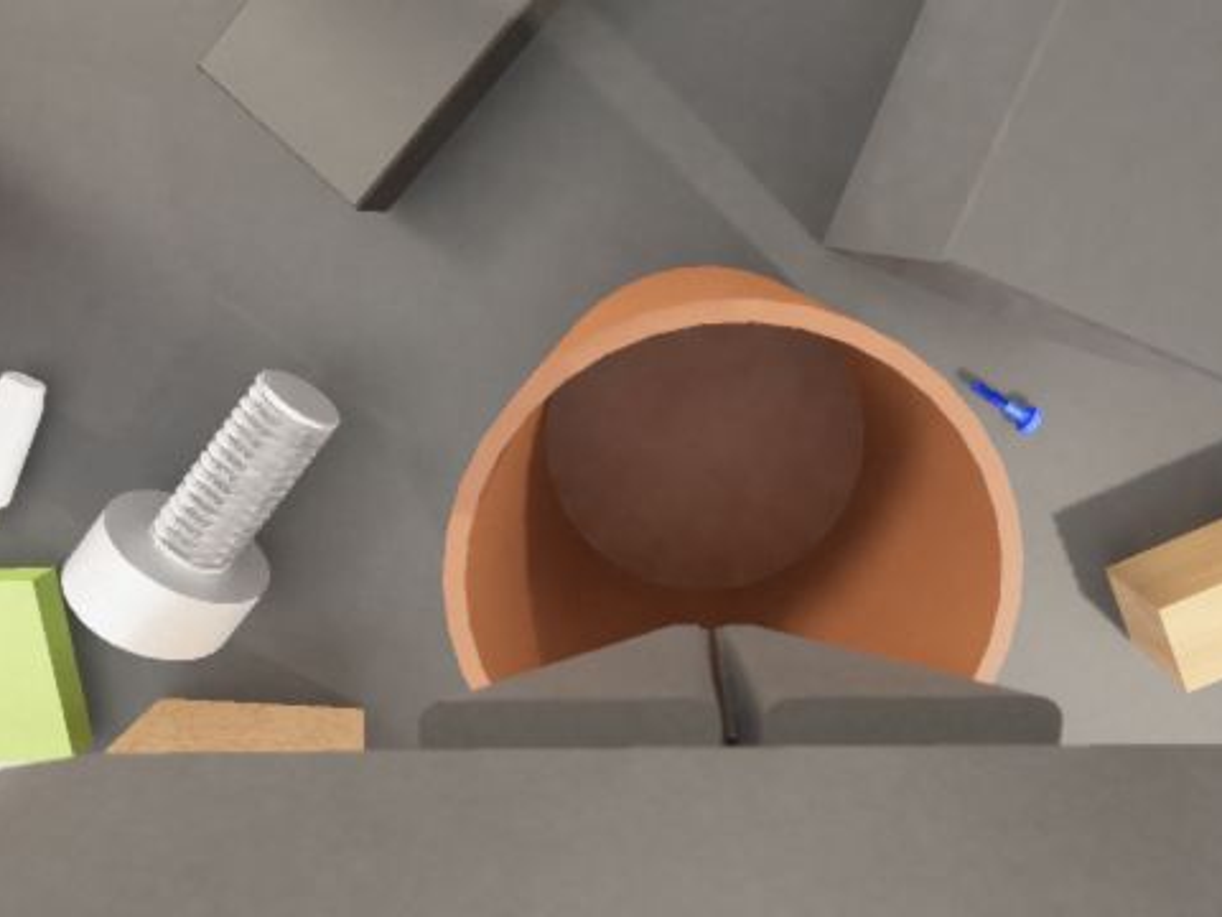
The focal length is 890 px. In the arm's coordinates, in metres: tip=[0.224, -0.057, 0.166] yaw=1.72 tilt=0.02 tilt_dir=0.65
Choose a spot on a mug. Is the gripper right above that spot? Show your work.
Mug: pixel (731, 490)
Where the gripper would land: (687, 445)
Gap right in the image ≈ 0.011 m
Gap up in the image ≈ -0.012 m
Image right, in the arm's axes = (cos(yaw), sin(yaw)) = (cos(1.72), sin(1.72)) = (-0.149, 0.989)
Image up, in the arm's axes = (-sin(yaw), cos(yaw)) = (-0.989, -0.149)
Move = gap right × image right + gap up × image up = 0.011 × (-0.149, 0.989) + (-0.012) × (-0.989, -0.149) = (0.010, 0.013) m
New position = tip + move = (0.224, -0.057) + (0.010, 0.013) = (0.234, -0.044) m
Distance to move = √(0.010² + 0.013²) = 0.016 m
Lined up (within 0.02 m)? 0.016 < 0.02, so yes
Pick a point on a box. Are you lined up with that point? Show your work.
Box: pixel (1172, 171)
Where the gripper would land: (687, 445)
Gap right in the image ≈ 0.061 m
Gap up in the image ≈ 0.059 m
Image right, in the arm's axes = (cos(yaw), sin(yaw)) = (cos(1.72), sin(1.72)) = (-0.149, 0.989)
Image up, in the arm's axes = (-sin(yaw), cos(yaw)) = (-0.989, -0.149)
Move = gap right × image right + gap up × image up = 0.061 × (-0.149, 0.989) + 0.059 × (-0.989, -0.149) = (-0.067, 0.052) m
New position = tip + move = (0.224, -0.057) + (-0.067, 0.052) = (0.157, -0.005) m
Distance to move = √((-0.067)² + 0.052²) = 0.085 m
Lined up (within 0.02 m)? 0.085 ≥ 0.02, so no
